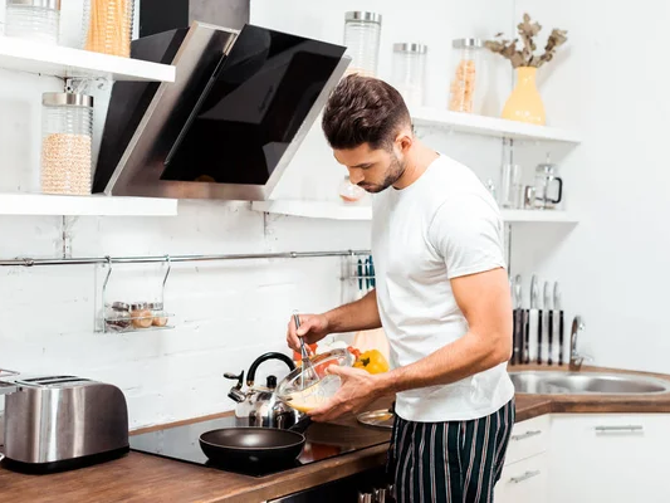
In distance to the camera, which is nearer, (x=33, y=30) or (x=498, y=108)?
(x=33, y=30)

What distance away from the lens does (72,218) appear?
96.0 inches

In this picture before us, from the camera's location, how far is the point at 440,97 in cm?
371

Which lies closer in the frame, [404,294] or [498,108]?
[404,294]

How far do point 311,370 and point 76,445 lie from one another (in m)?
0.57

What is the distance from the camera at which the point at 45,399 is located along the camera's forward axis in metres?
2.15

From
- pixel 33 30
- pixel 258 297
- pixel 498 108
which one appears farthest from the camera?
pixel 498 108

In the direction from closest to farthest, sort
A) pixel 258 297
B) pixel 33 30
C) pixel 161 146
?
pixel 33 30 → pixel 161 146 → pixel 258 297

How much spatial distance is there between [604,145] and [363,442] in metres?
1.90

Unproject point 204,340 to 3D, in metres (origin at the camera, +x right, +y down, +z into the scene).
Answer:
(-0.38, 0.26, 2.81)

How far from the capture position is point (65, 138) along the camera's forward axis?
2.19m

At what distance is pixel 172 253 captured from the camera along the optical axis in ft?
8.89

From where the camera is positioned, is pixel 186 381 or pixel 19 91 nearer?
pixel 19 91

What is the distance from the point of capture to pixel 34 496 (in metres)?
1.98

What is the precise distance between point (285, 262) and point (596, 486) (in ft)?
4.10

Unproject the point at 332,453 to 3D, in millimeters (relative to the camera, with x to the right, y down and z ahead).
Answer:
(-6, 498, 2375)

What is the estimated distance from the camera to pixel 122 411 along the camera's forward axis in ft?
7.64

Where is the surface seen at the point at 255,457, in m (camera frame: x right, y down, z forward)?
(-0.18, 0.46, 2.17)

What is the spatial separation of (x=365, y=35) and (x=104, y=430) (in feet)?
4.49

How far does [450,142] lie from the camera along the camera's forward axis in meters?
3.75

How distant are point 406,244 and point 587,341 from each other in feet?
6.28

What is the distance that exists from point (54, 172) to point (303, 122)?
79cm

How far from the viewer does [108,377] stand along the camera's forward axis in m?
2.55
